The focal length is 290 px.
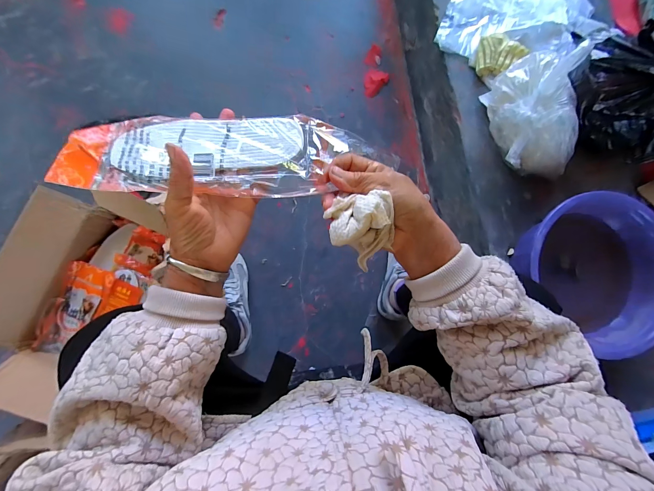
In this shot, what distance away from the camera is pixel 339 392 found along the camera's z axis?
0.976 ft

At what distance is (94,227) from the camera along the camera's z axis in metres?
0.549

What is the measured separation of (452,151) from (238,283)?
57.4 centimetres

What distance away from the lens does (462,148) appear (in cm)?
62.1

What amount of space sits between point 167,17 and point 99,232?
610 millimetres

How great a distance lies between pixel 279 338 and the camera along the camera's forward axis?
0.714m

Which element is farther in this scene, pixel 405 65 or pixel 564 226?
pixel 405 65

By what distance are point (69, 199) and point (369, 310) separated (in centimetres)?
65.9

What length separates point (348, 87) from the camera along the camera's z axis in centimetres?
78.0

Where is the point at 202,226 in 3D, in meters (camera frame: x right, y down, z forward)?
(-0.110, -0.017, 0.254)

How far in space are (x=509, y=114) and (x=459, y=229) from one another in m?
0.247

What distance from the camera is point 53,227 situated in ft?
1.627

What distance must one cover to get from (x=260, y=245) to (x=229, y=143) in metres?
0.470

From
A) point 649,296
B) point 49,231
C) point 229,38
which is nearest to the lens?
point 49,231

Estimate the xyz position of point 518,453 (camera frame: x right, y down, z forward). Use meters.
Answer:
(0.141, 0.153, 0.214)

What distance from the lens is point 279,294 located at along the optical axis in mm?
730

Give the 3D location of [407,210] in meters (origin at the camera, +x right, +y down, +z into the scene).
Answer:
(0.072, -0.031, 0.257)

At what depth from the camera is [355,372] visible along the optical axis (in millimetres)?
652

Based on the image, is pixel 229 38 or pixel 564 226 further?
pixel 229 38

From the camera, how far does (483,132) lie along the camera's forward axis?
60.9 centimetres

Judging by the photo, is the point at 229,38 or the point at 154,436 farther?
the point at 229,38

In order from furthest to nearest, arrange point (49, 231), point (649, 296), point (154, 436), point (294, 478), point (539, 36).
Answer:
point (539, 36) → point (649, 296) → point (49, 231) → point (154, 436) → point (294, 478)

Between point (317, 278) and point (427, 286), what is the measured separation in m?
0.484
